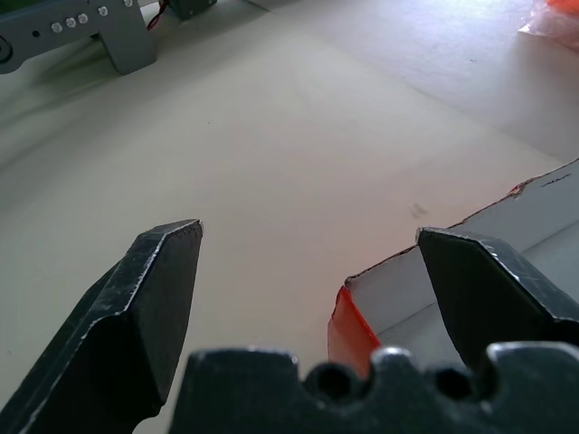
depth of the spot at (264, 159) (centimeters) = 22.5
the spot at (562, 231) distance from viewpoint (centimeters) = 18.2
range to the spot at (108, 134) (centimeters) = 25.0
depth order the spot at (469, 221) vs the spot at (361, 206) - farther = spot at (361, 206)
